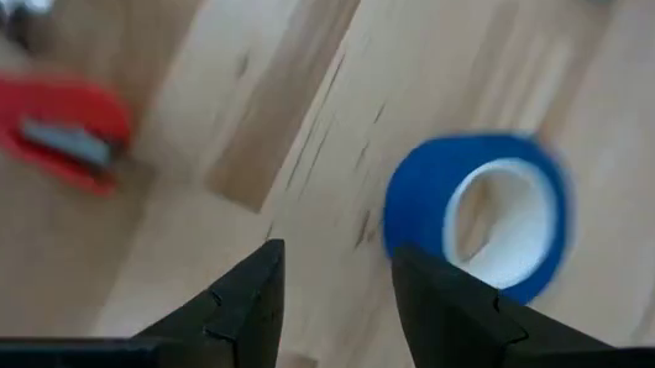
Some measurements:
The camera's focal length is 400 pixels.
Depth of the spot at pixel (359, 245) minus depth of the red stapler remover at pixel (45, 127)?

0.051 meters

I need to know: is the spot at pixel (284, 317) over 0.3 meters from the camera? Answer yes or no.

no

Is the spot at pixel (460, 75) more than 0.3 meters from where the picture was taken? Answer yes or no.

no

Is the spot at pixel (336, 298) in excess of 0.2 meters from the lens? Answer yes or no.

no

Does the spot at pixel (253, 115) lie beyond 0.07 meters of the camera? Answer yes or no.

yes

